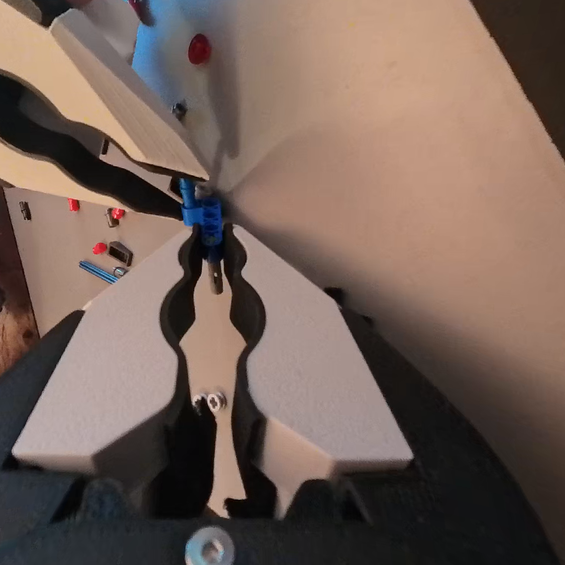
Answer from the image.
With point (x=529, y=181) as zero, what's the depth of point (x=367, y=180) (cm)?
=> 2.2 cm
Along the viewing direction, how far away is point (x=96, y=319)?
A: 17.9 cm B: 8.5 cm C: 37.7 cm
=> B
What is the direct line distance between point (x=545, y=392) and point (x=529, y=181)?
A: 8.2 cm B: 4.6 cm
=> B
